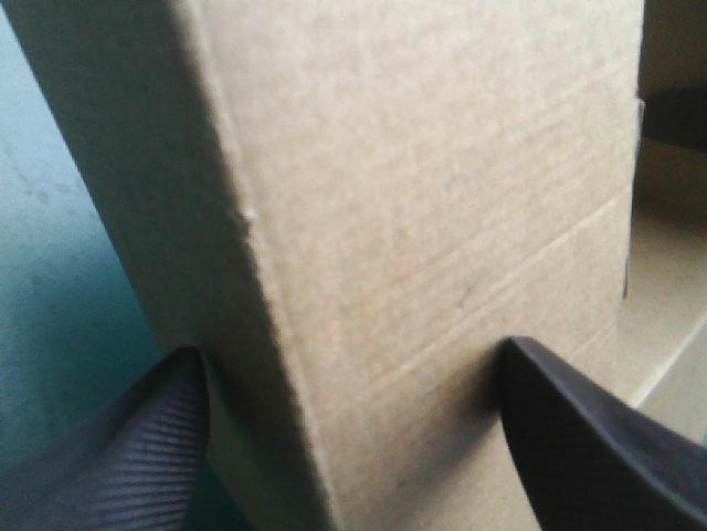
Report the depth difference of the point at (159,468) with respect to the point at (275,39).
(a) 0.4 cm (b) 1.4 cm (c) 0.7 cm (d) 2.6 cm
(d)
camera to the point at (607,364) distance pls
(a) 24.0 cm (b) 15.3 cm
(b)
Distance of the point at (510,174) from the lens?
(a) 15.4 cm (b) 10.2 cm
(b)
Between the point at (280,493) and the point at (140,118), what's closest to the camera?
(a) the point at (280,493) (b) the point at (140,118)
(b)
